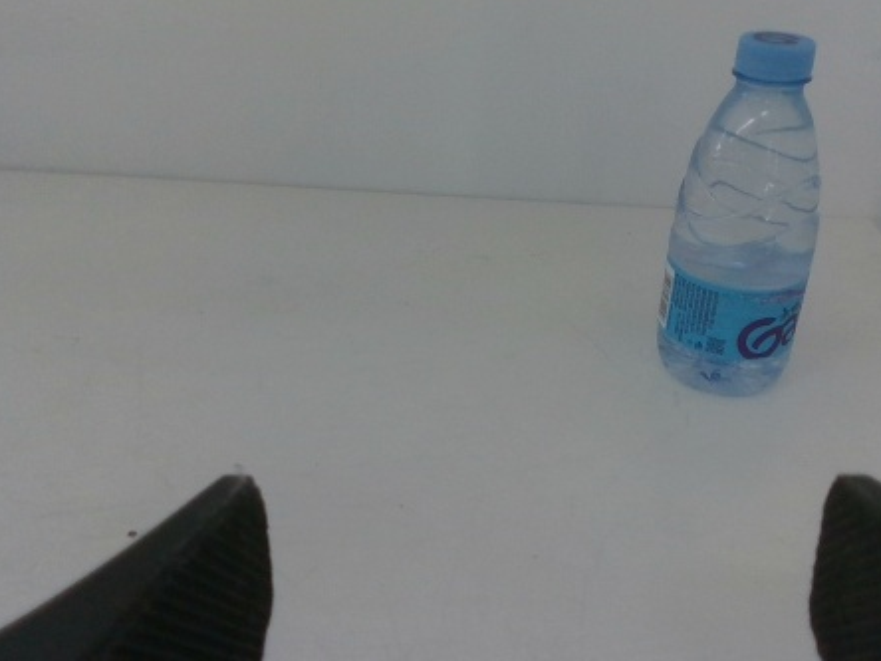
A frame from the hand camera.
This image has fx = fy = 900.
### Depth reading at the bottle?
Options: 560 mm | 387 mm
387 mm

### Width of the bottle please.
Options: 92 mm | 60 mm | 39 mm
60 mm

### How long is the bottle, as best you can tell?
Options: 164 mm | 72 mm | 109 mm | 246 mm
164 mm

